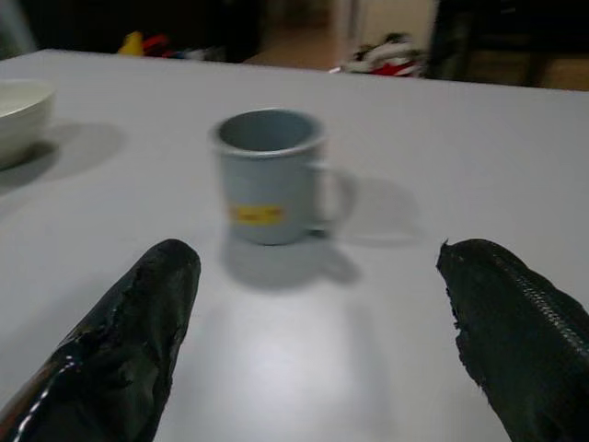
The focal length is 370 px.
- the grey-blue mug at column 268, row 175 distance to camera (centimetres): 24.1
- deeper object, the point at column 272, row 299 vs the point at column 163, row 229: point at column 163, row 229
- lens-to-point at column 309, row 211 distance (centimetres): 27.4
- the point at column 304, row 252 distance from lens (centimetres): 26.9
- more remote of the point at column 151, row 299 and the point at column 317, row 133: point at column 317, row 133
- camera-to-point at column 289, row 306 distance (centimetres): 23.1
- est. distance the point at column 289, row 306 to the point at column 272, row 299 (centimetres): 1.2
